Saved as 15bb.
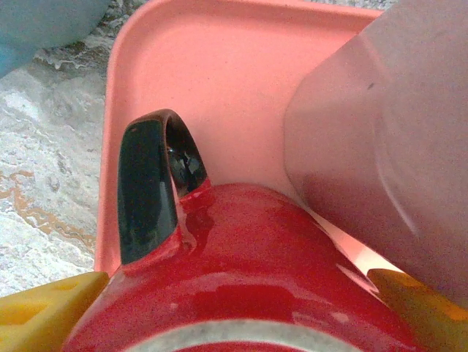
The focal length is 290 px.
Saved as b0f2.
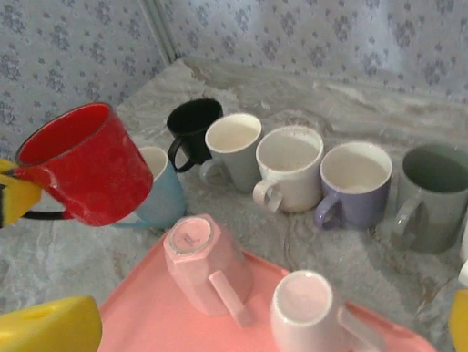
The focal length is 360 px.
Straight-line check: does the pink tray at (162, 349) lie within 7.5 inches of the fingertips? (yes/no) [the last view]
no

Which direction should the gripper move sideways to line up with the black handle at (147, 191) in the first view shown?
left

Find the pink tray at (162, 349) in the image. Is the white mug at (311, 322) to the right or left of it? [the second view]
right

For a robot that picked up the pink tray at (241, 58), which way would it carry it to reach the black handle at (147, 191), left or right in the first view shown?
left

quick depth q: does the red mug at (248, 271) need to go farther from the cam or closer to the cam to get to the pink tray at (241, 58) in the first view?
farther

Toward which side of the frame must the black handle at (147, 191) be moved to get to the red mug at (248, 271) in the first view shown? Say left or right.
right

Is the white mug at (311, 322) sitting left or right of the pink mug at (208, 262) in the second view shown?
right

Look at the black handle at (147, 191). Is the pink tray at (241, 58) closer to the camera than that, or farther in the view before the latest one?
farther

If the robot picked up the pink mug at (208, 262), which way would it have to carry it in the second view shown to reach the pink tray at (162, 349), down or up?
down

